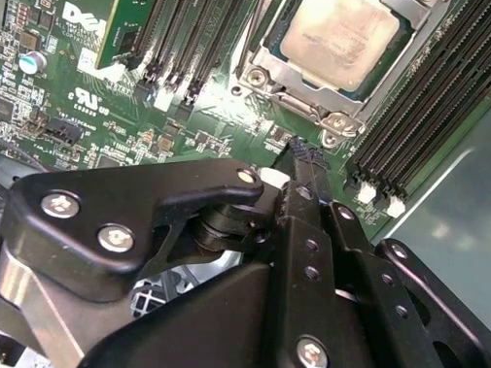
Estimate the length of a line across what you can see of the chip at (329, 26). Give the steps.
Real size ≈ 4.3 cm
Edge pixels: (299, 8), (380, 56)
Size in pixels = √((380 - 299)² + (56 - 8)²) = 94 px
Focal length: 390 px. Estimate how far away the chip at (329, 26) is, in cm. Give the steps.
Distance = focal length · real size / size in pixels = 390 · 4.3 / 94 = 17.8 cm
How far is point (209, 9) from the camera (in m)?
0.169
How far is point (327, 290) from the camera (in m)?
0.079
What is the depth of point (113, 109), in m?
0.197
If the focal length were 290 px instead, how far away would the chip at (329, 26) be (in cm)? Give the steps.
Distance = focal length · real size / size in pixels = 290 · 4.3 / 94 = 13.3 cm
